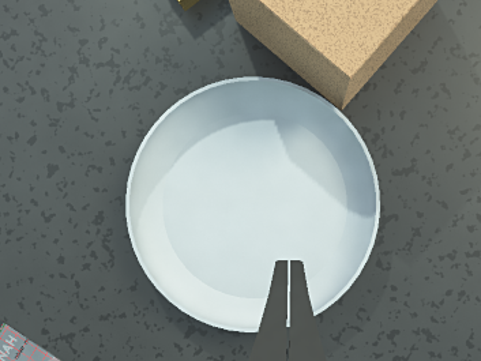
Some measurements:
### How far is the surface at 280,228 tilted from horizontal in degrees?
0

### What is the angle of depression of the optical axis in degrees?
80

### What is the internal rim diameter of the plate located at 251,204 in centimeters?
16.6

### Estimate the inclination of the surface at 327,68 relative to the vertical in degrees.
1

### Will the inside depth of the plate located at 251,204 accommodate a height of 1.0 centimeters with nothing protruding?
Yes.

